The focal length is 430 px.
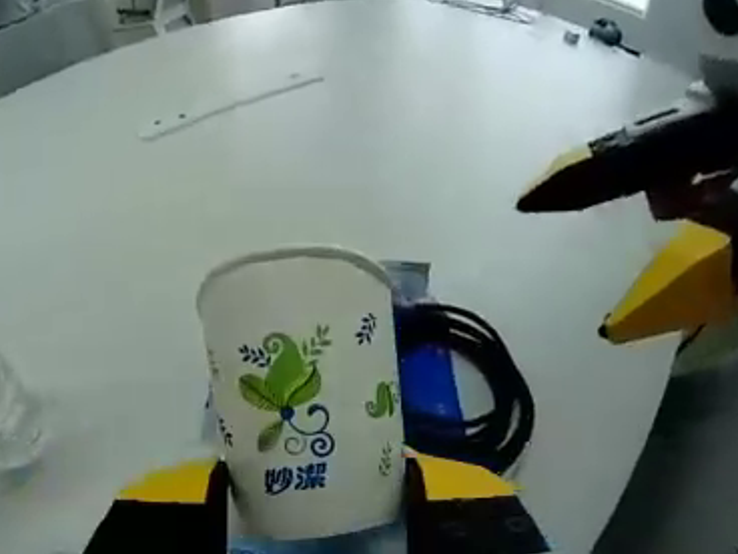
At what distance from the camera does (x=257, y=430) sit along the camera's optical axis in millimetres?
100

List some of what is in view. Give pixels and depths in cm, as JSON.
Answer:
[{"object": "blue packet", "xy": [424, 402], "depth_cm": 21.6}, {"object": "large white table", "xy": [323, 161], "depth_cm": 41.4}, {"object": "white paper cup", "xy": [301, 394], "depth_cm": 10.2}, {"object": "thin flat white strip", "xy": [229, 105], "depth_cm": 50.7}]

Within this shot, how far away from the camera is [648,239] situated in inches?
14.74

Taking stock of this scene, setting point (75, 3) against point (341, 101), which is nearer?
point (341, 101)

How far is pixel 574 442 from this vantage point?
22.2 centimetres

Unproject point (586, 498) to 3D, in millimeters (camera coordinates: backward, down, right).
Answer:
(-196, 125, 129)

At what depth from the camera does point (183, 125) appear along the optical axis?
46.5 cm

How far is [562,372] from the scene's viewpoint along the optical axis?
258 mm

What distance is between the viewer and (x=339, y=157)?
0.420 metres

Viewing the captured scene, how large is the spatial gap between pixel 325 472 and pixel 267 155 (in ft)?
1.240

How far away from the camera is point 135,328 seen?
254 mm

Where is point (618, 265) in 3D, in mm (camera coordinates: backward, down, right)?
(-340, -10, 230)

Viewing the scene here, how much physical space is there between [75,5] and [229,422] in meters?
1.221

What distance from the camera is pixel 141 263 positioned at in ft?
0.970

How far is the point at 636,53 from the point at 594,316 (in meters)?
1.687

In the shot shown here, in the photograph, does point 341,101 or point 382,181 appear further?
point 341,101

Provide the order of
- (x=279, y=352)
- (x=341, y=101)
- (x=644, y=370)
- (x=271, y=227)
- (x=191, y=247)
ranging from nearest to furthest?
(x=279, y=352) < (x=644, y=370) < (x=191, y=247) < (x=271, y=227) < (x=341, y=101)

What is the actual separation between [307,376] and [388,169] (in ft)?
1.096
